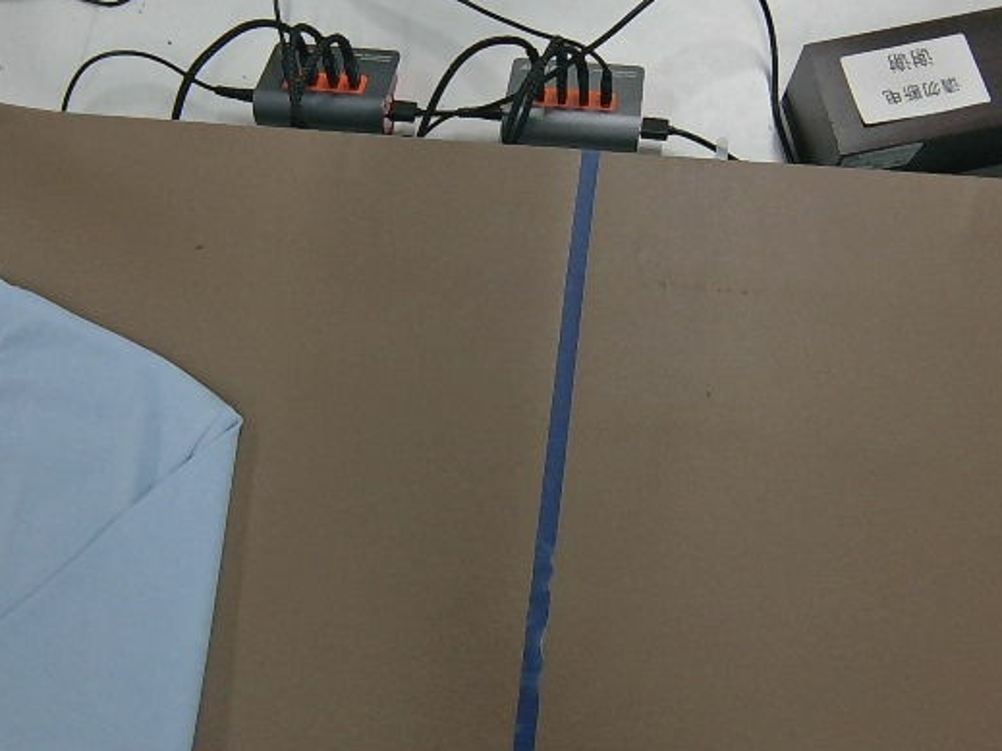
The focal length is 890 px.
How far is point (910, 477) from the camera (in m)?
0.448
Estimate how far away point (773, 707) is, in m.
0.420
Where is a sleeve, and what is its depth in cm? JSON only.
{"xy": [83, 678], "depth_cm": 44.0}
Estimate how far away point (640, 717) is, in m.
0.422
